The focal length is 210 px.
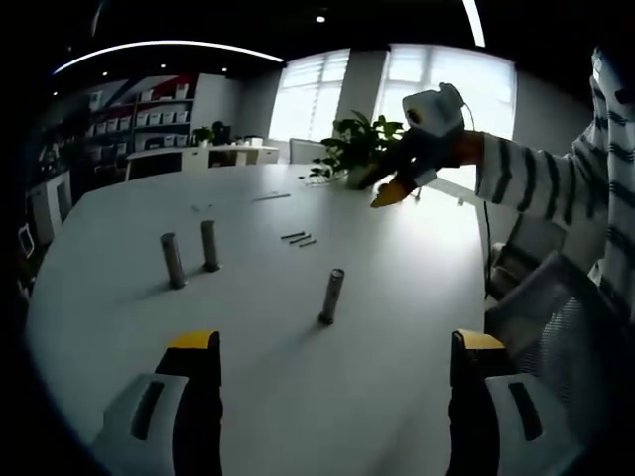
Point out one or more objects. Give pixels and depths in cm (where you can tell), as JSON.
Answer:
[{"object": "striped sleeve", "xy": [536, 178]}, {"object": "potted plant", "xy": [362, 149], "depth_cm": 82.2}]

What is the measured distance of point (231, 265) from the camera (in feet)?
0.88

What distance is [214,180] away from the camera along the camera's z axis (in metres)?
0.65

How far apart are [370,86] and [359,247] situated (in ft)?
9.51

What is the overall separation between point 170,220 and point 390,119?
2.76 meters

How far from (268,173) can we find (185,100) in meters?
4.78

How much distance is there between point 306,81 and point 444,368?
168.90 inches

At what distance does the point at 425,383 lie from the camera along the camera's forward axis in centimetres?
15.5

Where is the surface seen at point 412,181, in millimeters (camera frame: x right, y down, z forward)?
(105, -79, 254)

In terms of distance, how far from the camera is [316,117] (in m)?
3.12

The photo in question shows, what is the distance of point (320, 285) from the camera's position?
271 millimetres

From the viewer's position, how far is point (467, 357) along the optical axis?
0.07 meters

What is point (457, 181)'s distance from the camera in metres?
2.03

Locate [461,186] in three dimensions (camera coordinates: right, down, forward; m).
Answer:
(1.478, -0.630, 2.010)

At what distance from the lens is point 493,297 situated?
0.97 metres

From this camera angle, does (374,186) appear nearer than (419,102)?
No

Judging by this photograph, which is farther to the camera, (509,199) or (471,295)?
(471,295)

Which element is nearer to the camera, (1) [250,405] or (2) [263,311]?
(1) [250,405]
